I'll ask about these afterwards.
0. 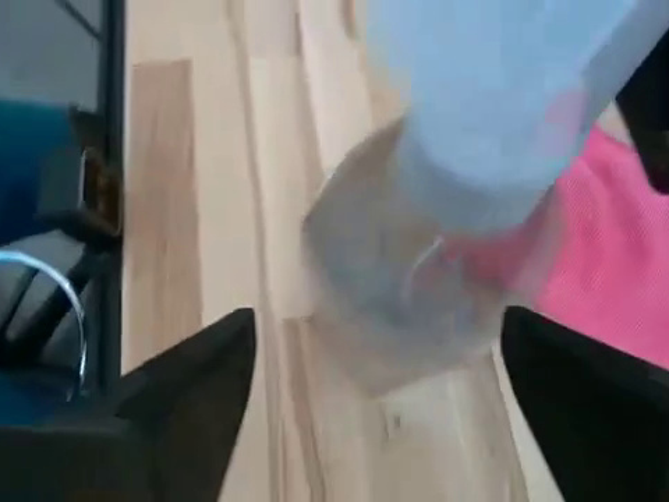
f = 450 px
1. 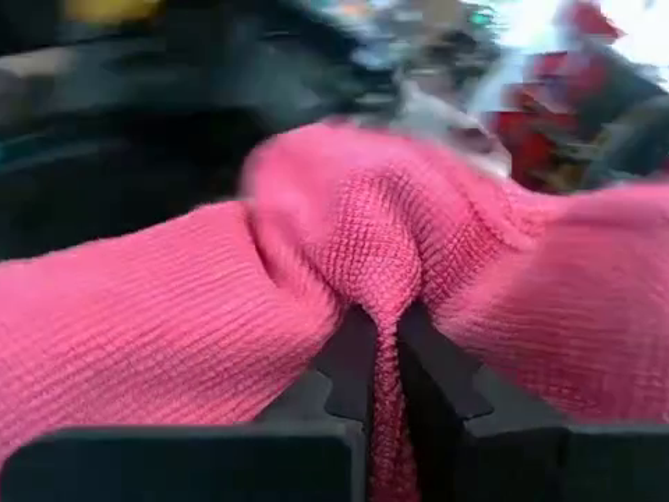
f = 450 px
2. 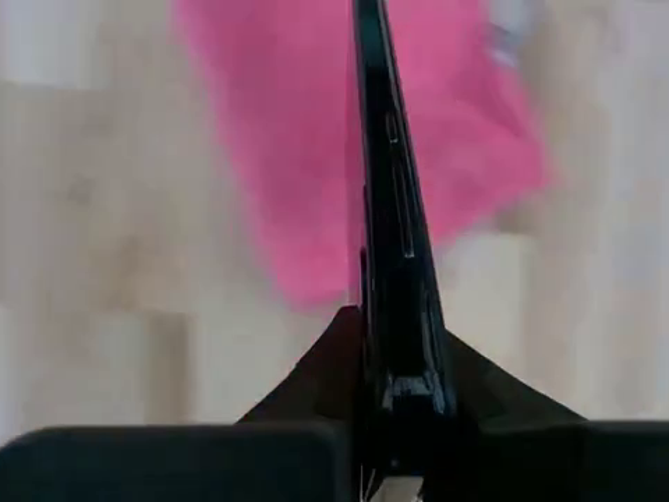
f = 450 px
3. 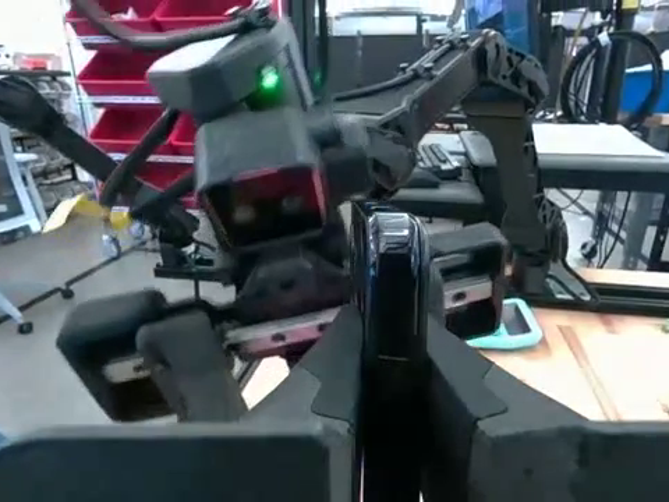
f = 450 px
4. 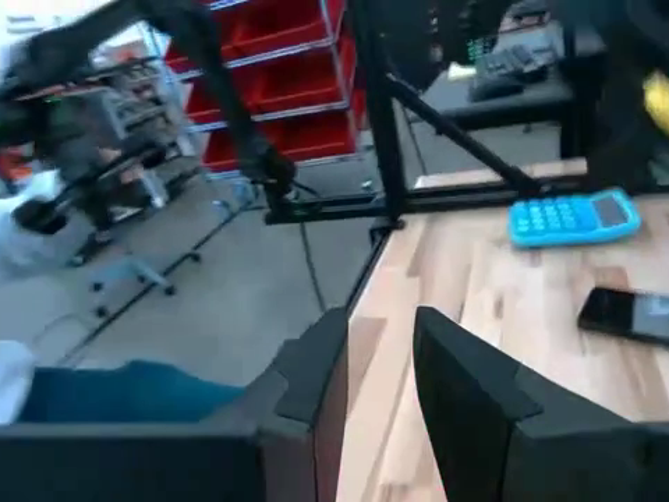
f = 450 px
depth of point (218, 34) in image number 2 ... 214 mm
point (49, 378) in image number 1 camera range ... 78 mm
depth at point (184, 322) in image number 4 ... 2667 mm
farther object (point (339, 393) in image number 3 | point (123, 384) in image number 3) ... Point (123, 384) in image number 3
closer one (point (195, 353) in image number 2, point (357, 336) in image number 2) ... Point (357, 336) in image number 2
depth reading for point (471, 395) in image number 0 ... 274 mm
